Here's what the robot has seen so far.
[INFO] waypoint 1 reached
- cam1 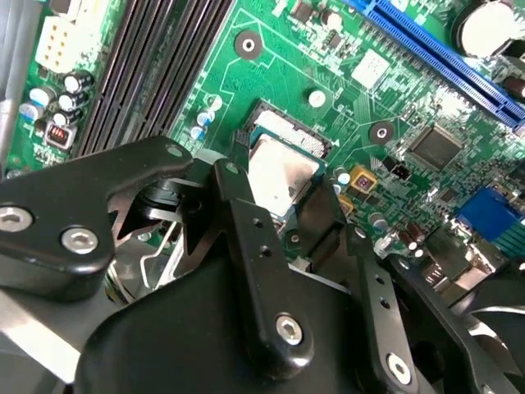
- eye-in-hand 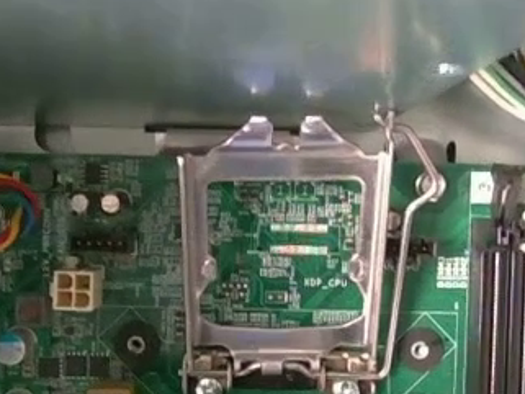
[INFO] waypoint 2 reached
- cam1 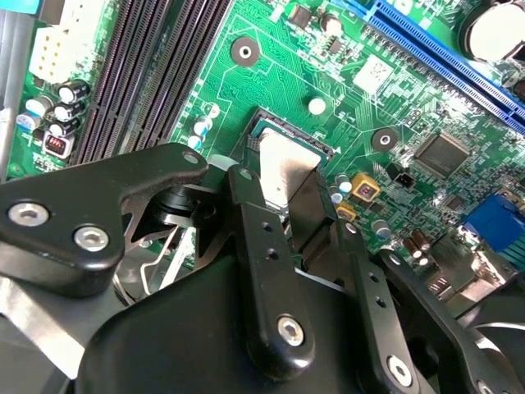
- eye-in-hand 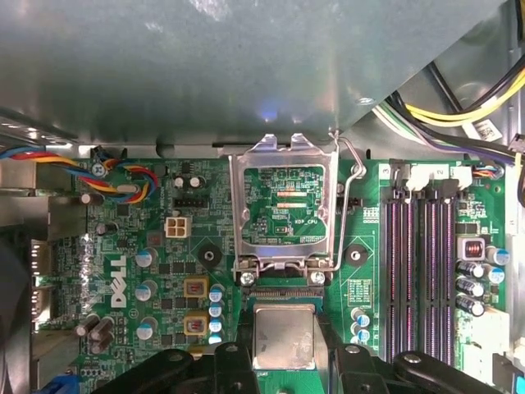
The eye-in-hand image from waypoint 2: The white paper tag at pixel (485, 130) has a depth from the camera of 178 millimeters.
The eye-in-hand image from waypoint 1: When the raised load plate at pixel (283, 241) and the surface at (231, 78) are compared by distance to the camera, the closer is the surface at (231, 78).
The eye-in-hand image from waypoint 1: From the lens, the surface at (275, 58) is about 98 millimeters away.
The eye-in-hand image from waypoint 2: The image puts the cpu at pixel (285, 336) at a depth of 157 millimeters.
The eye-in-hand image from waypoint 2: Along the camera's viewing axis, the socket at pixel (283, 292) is 163 millimeters out.
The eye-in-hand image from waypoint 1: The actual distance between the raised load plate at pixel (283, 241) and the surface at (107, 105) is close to 58 millimeters.
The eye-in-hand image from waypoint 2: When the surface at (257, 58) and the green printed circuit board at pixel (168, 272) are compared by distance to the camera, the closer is the surface at (257, 58).
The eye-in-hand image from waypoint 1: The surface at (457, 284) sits 171 millimeters from the camera.
